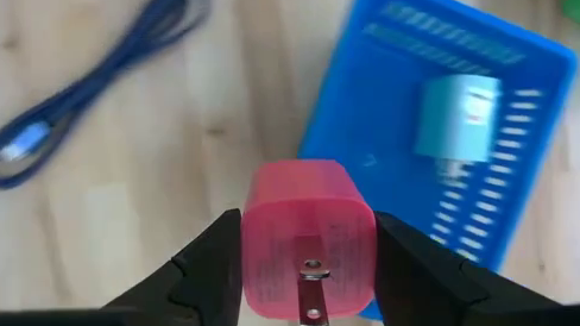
Q1. Taking the small pink-red plug block at [307, 255] as reference, does the light-blue block at [458, 117] lie to the right or left of it in the picture?
A1. right

Q2. Quick one: in the image, is the light-blue block at [458, 117] down or up from the metal prong?
A2. up

Q3. In this wrist-camera image, is the light-blue block at [458, 117] farther from the camera than the small pink-red plug block at [307, 255] or closer to it?
A3. farther

